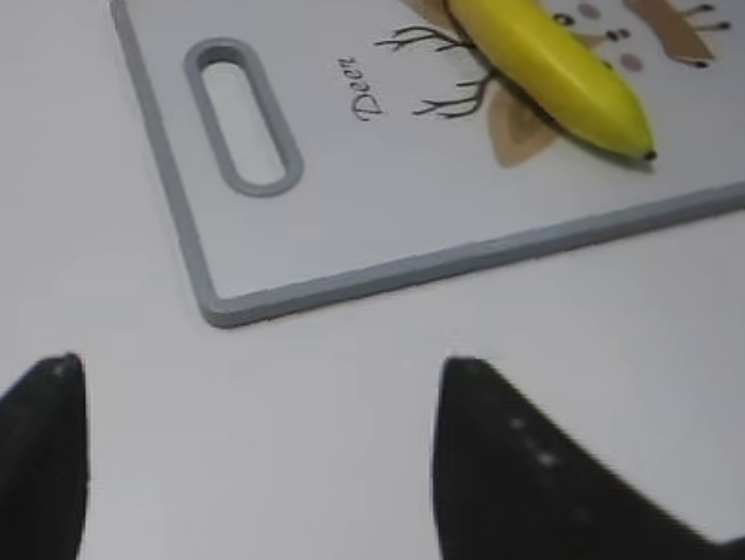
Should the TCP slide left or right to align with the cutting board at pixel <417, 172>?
Right, I think.
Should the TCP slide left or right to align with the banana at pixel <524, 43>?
Right, I think.
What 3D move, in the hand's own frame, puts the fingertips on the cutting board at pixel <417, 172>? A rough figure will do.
Move the gripper 0.08 meters to the right, 0.08 meters down and 0.31 meters forward.
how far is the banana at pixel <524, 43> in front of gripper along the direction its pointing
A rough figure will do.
0.34 meters.
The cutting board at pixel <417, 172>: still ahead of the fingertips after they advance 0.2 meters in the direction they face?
Yes.
